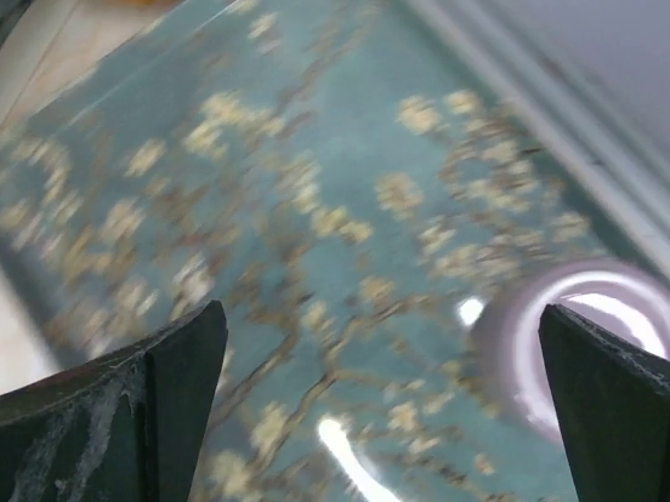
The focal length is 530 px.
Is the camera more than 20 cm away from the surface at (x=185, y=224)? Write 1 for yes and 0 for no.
1
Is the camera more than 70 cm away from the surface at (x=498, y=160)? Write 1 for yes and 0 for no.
0
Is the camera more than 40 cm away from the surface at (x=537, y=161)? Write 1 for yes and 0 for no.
0
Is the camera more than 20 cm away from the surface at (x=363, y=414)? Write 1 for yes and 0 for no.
1
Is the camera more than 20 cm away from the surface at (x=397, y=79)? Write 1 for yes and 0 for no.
1
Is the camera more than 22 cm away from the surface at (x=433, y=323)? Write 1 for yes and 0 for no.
1
